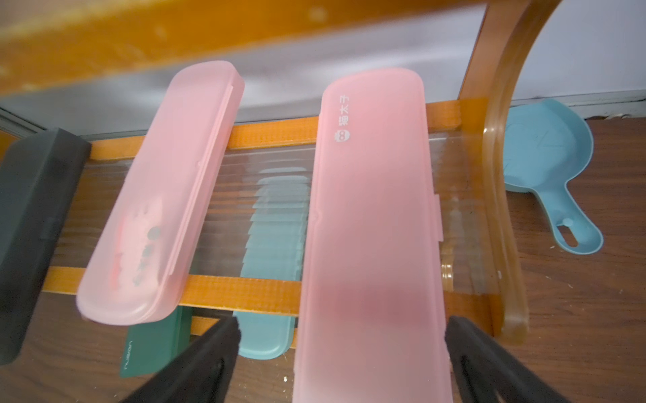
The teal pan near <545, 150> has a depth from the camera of 28.1 cm.
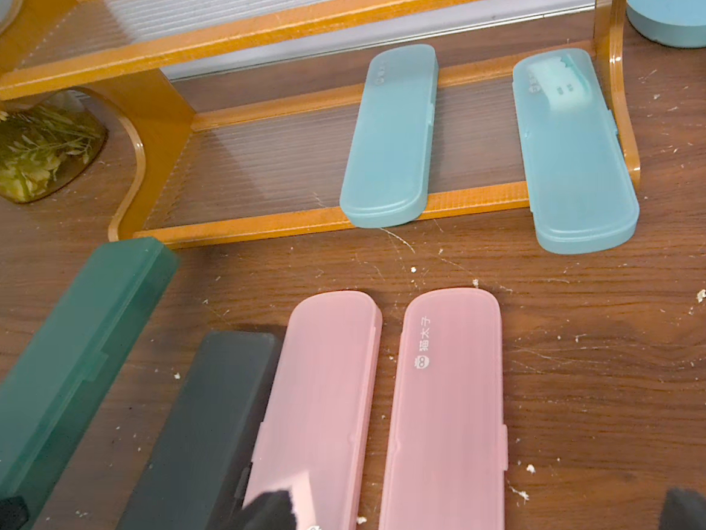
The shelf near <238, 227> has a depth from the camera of 43.7 cm.
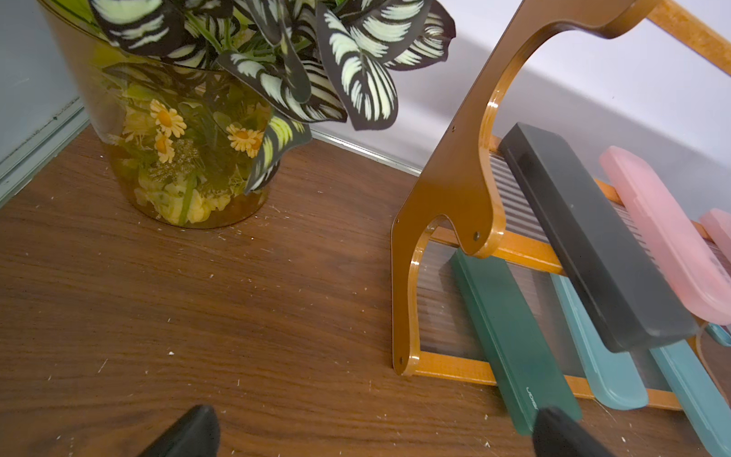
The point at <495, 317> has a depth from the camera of 32.1 cm.
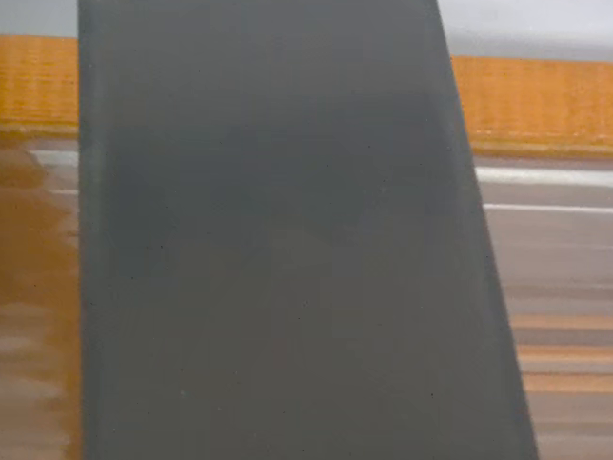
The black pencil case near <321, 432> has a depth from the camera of 8.7 cm.
